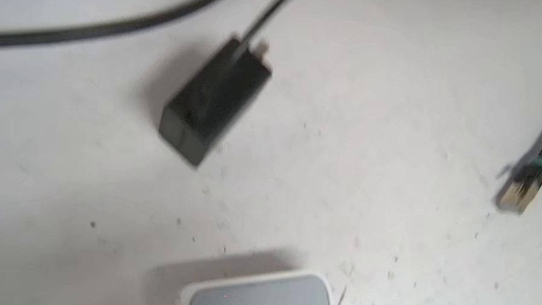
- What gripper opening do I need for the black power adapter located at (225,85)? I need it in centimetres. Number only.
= 2.6
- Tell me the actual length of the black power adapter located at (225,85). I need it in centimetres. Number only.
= 5.6
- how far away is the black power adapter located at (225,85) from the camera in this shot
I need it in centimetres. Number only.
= 18.4
